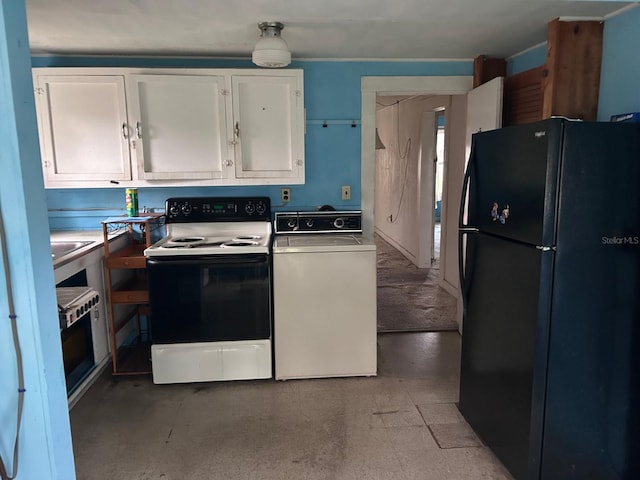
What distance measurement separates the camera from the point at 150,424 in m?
2.47

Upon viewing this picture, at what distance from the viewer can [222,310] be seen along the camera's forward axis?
2811 mm

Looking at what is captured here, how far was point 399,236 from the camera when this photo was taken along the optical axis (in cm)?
705

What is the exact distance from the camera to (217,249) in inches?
109

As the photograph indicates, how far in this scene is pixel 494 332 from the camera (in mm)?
2113

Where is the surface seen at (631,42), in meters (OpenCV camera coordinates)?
(1.52, -0.97, 2.19)

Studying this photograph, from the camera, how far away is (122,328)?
10.7 ft

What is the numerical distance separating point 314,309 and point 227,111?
4.65ft

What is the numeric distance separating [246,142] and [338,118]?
76 centimetres

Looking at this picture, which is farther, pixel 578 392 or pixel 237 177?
pixel 237 177

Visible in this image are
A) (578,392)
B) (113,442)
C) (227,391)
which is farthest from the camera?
(227,391)

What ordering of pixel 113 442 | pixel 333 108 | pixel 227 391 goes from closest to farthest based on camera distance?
pixel 113 442
pixel 227 391
pixel 333 108

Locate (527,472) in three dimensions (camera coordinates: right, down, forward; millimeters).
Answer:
(861, 965, 1857)

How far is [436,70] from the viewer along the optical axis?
11.1 feet

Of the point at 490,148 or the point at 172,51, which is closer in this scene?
the point at 490,148

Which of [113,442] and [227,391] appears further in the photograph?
[227,391]

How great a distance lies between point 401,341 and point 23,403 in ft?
8.81

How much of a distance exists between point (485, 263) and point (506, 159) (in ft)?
1.67

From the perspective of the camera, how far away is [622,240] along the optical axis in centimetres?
174

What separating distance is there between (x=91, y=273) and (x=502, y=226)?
2.42 m

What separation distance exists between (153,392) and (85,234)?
4.11ft

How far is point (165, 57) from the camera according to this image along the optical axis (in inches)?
125

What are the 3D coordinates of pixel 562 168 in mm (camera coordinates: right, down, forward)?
(908, -268, 1677)
